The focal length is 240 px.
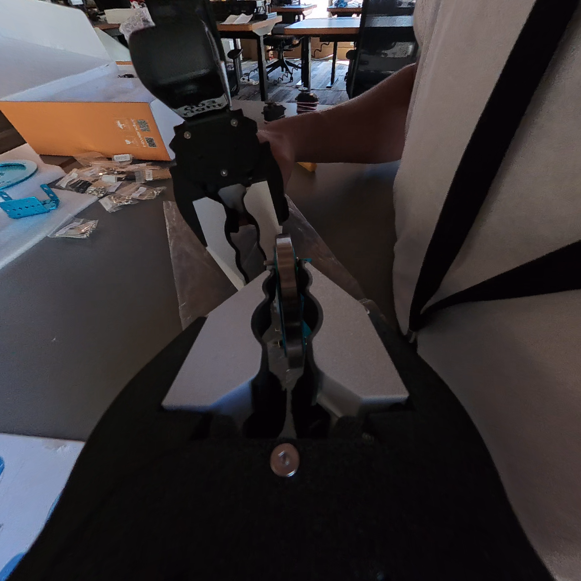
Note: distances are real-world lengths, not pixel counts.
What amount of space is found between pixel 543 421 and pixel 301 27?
264.3cm

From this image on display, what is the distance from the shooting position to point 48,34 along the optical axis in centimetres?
58.8

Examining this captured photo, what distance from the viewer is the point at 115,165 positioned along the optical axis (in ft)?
1.38

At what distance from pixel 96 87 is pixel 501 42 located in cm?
75.3

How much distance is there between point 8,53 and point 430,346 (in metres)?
1.03

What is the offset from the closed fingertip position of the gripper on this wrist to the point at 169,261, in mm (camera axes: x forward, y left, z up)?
(130, 140, 19)

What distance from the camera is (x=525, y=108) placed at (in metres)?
0.10

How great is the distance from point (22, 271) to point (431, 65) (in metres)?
0.43

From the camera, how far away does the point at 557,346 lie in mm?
95

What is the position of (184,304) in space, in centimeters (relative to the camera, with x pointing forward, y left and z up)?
(24.5, 10.7, -1.4)

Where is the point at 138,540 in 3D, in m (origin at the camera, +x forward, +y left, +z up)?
(0.040, 0.025, -0.041)

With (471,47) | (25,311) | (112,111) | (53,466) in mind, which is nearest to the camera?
(471,47)

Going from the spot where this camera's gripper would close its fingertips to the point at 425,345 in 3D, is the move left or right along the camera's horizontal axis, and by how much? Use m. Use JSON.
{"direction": "right", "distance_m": 0.104}

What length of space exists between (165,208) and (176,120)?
0.21 m

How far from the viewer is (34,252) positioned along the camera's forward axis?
298 mm

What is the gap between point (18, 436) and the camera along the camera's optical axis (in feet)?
0.57

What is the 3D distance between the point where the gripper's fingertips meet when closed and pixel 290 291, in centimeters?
2.6

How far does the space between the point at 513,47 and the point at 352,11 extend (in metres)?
3.97

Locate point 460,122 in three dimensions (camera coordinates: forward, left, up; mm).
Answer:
(135, -94, 93)

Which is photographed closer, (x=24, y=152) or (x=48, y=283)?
(x=48, y=283)

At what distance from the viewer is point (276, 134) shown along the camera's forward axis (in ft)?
0.92

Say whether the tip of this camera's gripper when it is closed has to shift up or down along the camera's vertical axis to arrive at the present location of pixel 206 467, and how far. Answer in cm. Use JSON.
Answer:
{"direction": "down", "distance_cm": 5.0}

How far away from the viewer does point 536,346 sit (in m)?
0.10

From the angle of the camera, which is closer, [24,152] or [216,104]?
[216,104]

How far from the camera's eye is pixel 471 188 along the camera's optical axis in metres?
0.12

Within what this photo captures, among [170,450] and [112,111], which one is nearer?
[170,450]

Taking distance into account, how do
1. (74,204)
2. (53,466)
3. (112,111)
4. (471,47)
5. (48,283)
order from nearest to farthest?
(471,47)
(53,466)
(48,283)
(74,204)
(112,111)
